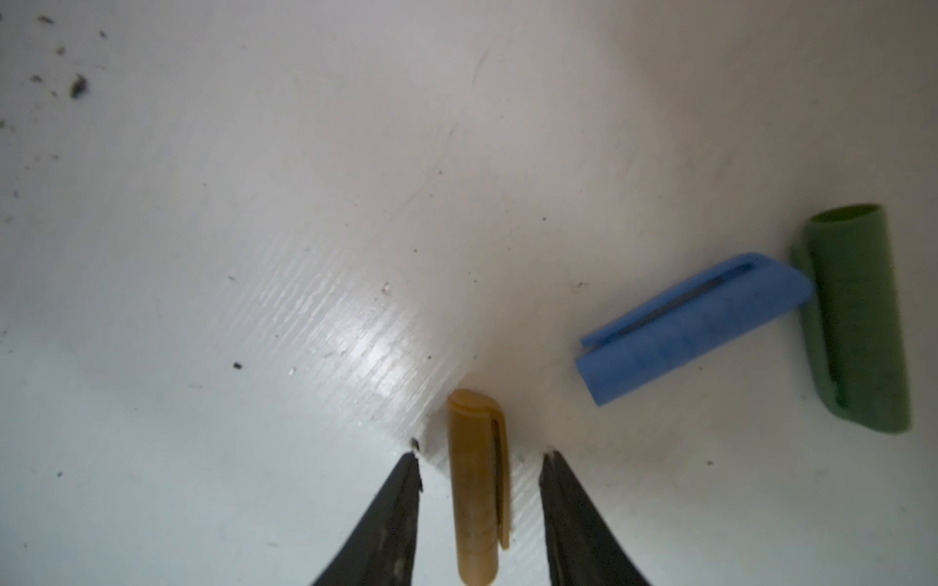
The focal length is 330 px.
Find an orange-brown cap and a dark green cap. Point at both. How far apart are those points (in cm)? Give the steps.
Orange-brown cap: at (477, 487), depth: about 9.5 cm
Dark green cap: at (858, 320), depth: about 8.1 cm
Offset across the image: about 10.5 cm
Depth offset = 9.5 - 8.1 = 1.4 cm
Distance = sqrt(offset across the image^2 + depth offset^2) = sqrt(10.5^2 + 1.4^2) = 10.6 cm
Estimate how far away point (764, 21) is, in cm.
7.6
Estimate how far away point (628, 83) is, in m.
0.079
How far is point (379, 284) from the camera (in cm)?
9.1
